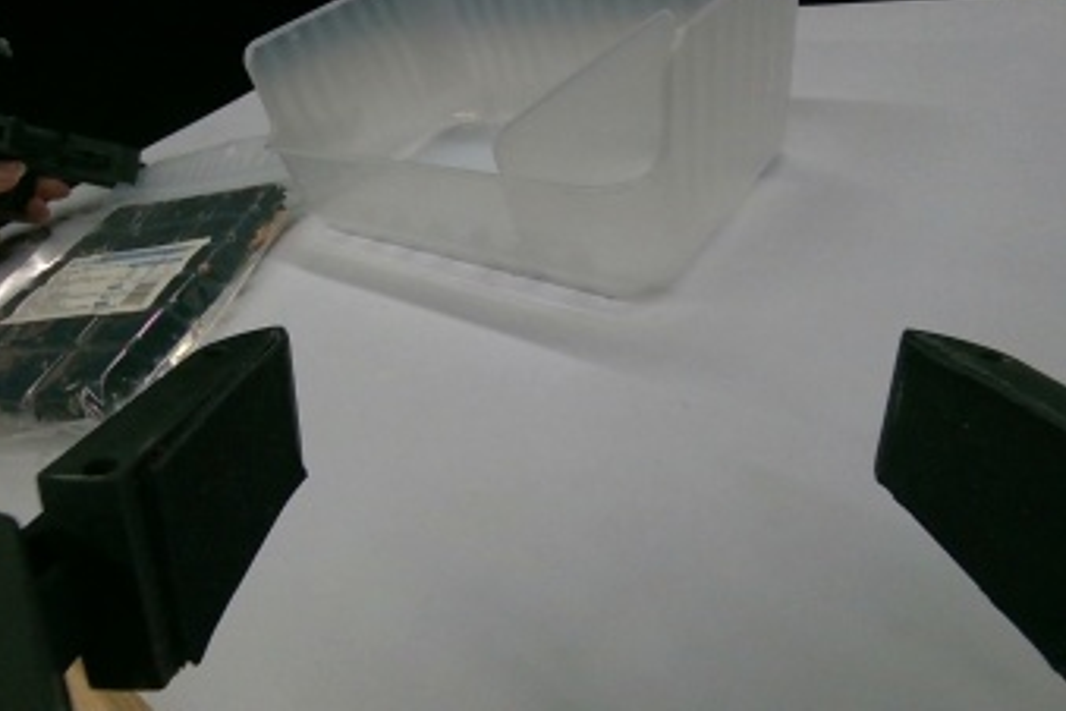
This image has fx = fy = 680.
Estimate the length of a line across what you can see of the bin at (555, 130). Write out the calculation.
Real size ≈ 24.6 cm
Edge pixels: (272, 127), (784, 127)
Apparent size = 784 − 272 = 512 px
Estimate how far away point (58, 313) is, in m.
0.328
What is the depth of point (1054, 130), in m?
0.272
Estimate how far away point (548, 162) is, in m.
0.269
